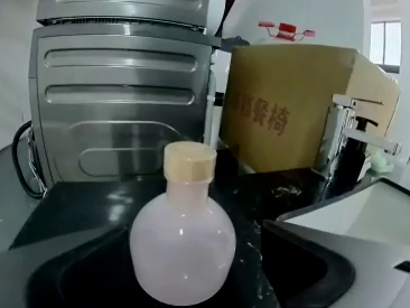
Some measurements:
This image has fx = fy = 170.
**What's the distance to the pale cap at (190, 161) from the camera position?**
9.6 cm

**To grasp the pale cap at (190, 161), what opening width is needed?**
3.1 cm

